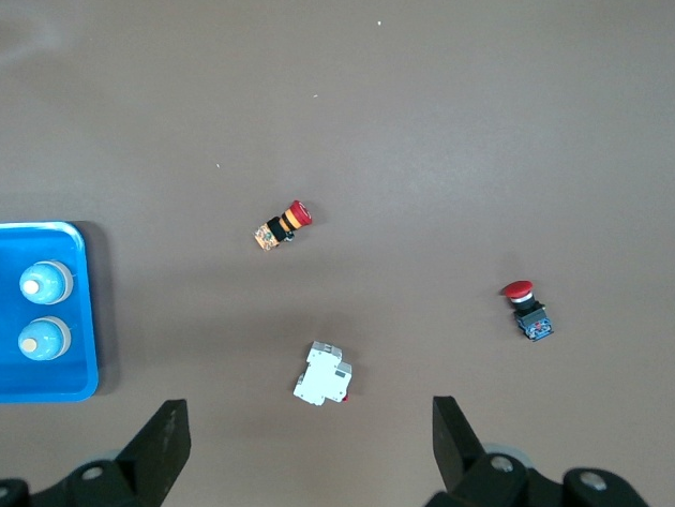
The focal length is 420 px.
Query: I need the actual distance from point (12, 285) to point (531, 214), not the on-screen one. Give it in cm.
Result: 76.4 cm
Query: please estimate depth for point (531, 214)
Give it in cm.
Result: 57.1 cm
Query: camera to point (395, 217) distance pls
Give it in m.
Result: 0.580 m
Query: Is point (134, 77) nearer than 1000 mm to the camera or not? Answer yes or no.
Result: Yes
